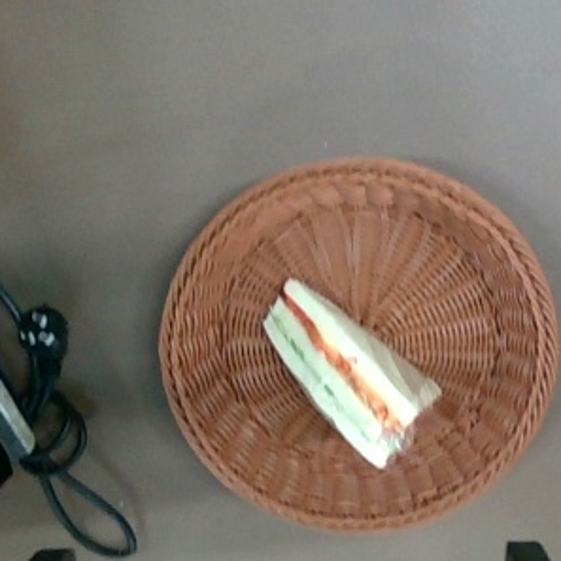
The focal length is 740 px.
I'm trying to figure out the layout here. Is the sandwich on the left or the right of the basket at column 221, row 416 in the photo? right
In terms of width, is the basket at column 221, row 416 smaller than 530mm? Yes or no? yes
